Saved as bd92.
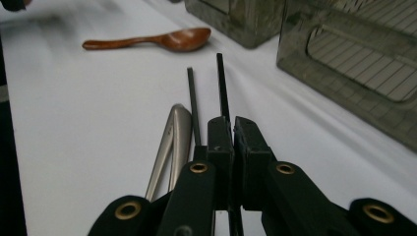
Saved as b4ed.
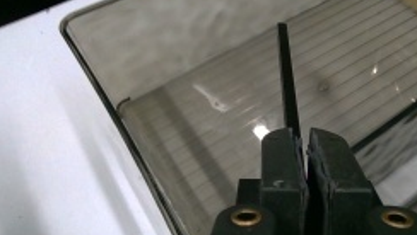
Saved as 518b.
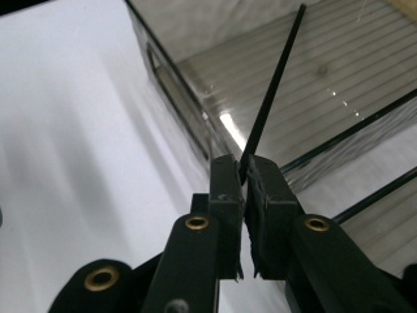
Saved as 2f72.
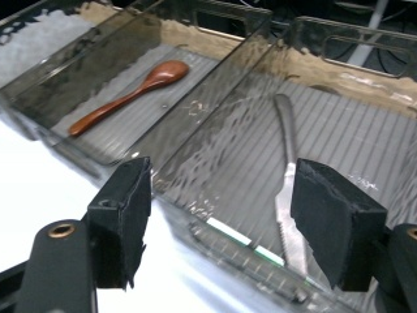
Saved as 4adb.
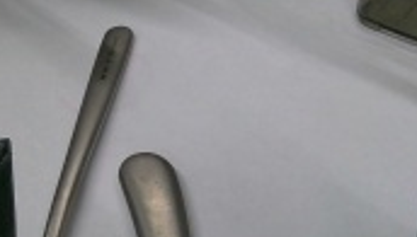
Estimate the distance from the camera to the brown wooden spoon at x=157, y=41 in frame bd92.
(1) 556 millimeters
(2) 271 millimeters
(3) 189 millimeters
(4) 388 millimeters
2
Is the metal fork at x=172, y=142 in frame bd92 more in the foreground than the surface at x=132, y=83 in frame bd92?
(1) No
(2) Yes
2
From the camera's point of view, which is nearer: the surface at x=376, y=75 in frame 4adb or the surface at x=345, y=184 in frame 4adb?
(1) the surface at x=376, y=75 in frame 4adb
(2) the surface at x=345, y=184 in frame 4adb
2
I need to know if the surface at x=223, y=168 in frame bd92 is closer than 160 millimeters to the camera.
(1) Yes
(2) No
1
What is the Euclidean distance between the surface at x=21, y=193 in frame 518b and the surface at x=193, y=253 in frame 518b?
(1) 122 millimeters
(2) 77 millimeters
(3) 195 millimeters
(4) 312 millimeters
3
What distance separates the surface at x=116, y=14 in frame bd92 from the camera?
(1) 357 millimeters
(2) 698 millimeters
1
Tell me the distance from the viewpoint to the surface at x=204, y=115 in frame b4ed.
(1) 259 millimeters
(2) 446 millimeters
1
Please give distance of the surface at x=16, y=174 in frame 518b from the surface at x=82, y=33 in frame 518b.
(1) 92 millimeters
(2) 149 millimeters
2
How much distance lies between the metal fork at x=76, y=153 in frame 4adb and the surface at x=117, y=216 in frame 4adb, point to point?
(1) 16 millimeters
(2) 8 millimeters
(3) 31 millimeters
3
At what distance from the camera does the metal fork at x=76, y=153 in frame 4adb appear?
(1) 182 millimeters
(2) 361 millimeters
1
